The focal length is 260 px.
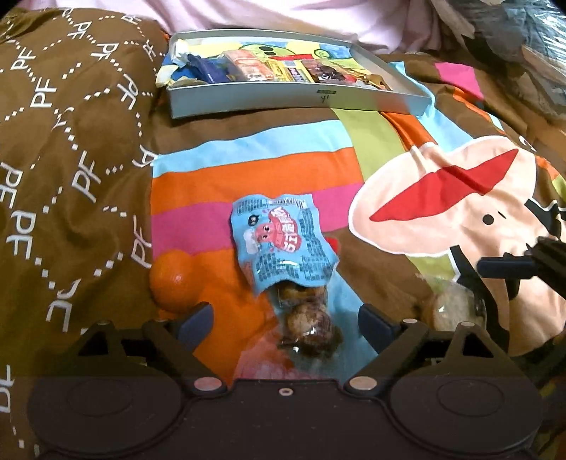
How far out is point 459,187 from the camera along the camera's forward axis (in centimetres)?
26.5

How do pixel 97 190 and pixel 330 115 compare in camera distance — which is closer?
pixel 97 190

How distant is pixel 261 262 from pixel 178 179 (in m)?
0.106

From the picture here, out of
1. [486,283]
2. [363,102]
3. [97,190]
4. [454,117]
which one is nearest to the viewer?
[97,190]

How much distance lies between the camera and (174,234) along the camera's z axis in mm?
178

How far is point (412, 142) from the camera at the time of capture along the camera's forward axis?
0.290 m

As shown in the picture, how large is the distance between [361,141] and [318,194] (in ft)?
0.295

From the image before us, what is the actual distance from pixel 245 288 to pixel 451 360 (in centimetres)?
13.0

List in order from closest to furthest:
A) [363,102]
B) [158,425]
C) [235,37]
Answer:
[158,425] → [363,102] → [235,37]

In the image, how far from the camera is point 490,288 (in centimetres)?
18.0

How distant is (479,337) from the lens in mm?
70

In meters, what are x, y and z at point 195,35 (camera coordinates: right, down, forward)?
(-0.152, -0.349, 0.324)

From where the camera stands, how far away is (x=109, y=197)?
0.524 ft

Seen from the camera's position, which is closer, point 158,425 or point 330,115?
point 158,425

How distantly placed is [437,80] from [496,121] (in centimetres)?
13.5

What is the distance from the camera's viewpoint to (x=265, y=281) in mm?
152

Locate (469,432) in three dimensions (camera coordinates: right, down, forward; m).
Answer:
(0.038, 0.039, 0.034)

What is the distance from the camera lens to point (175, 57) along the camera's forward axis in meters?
0.274

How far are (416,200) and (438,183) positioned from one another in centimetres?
5.1

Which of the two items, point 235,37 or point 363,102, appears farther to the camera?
point 235,37

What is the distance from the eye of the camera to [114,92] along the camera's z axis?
163 mm

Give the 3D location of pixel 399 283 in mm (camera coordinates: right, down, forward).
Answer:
(85, 29, 183)

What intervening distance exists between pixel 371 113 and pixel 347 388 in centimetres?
32.5
